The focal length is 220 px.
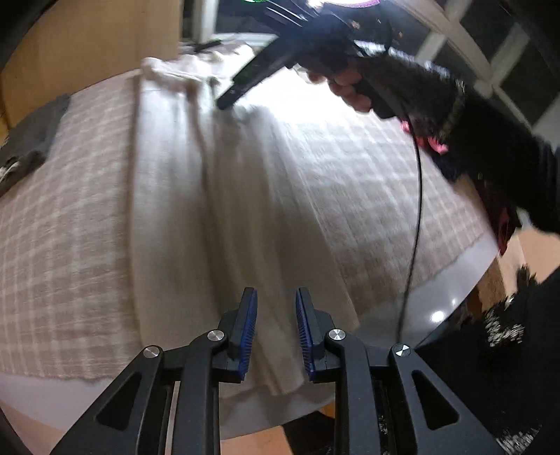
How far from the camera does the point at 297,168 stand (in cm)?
22.9

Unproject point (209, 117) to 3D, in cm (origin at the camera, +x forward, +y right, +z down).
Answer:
(22.8, -8.4, -14.6)

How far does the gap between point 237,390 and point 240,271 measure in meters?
0.099

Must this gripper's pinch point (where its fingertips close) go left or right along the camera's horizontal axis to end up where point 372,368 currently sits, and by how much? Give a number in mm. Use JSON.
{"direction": "right", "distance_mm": 36}

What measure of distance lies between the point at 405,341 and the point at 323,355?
170 millimetres

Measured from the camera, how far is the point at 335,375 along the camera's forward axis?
0.066m

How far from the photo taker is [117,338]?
0.416 feet

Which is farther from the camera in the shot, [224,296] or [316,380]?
[224,296]

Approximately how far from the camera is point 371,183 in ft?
0.813

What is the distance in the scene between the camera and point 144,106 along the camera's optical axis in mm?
223

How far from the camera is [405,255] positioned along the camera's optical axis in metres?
0.216

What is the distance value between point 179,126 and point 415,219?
0.322 meters

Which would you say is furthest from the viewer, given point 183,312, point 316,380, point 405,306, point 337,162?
point 337,162

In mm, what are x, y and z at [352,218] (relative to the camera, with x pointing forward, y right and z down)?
(218, 80, -18)

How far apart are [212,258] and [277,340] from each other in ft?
0.280

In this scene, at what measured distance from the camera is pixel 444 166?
31.6 cm

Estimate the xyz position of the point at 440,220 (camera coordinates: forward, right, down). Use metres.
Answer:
(0.258, 0.250, -0.024)

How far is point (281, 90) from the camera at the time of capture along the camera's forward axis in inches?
11.77

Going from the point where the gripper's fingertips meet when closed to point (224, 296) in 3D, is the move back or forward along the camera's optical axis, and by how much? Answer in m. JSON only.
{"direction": "forward", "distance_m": 0.032}

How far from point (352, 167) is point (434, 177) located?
0.633 feet

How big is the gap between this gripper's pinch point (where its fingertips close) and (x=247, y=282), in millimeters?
45

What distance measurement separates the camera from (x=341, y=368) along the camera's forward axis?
6.3 cm

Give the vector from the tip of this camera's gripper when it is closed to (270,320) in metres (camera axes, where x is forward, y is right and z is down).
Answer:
(0.029, -0.005, 0.032)

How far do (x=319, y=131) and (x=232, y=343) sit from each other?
0.913ft

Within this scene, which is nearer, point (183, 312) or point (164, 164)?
point (183, 312)

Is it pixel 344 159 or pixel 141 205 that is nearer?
pixel 141 205

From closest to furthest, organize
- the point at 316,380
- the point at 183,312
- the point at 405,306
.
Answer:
the point at 316,380, the point at 183,312, the point at 405,306
